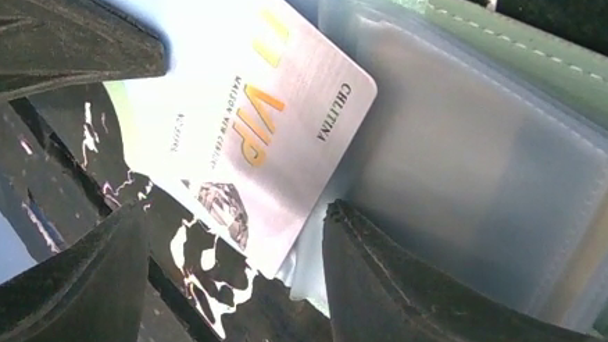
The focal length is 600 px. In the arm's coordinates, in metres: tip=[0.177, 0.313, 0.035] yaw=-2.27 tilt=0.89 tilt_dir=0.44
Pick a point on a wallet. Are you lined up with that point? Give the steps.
Wallet: pixel (558, 175)
Going straight down, the gripper lands at: (276, 186)
Error right in the image ≈ 0.063 m
Error up in the image ≈ 0.034 m
Image right, in the arm's axes = (cos(yaw), sin(yaw)) = (cos(-2.27), sin(-2.27)) = (-0.644, -0.765)
Image up, in the arm's axes = (-sin(yaw), cos(yaw)) = (0.765, -0.644)
Move = error right × image right + error up × image up = 0.063 × (-0.644, -0.765) + 0.034 × (0.765, -0.644) = (-0.015, -0.070) m
New position = tip + move = (0.177, 0.313) + (-0.015, -0.070) = (0.162, 0.243) m
Distance to move = √((-0.015)² + (-0.070)²) = 0.072 m
Lined up (within 0.02 m)? 0.072 ≥ 0.02, so no
